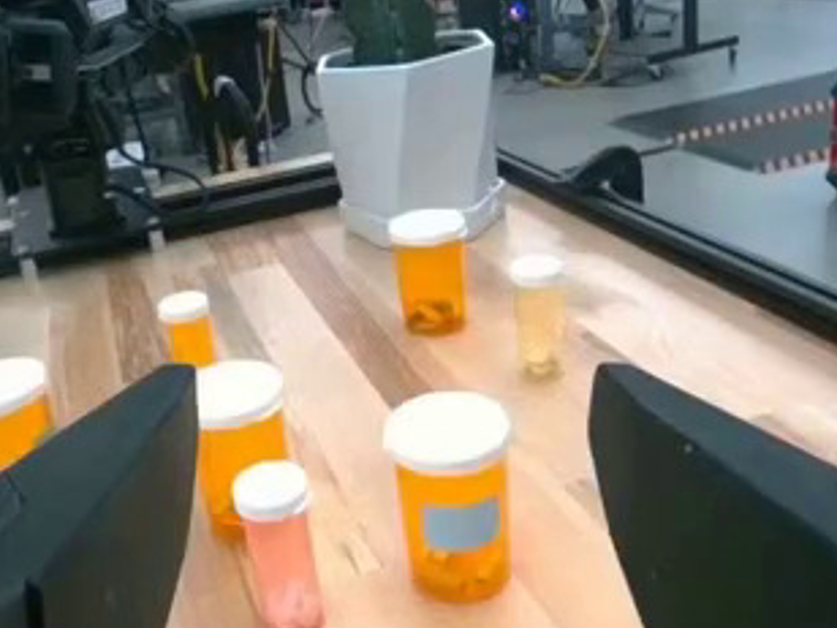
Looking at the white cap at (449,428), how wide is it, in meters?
roughly 0.045 m

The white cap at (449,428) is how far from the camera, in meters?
roughly 0.317 m

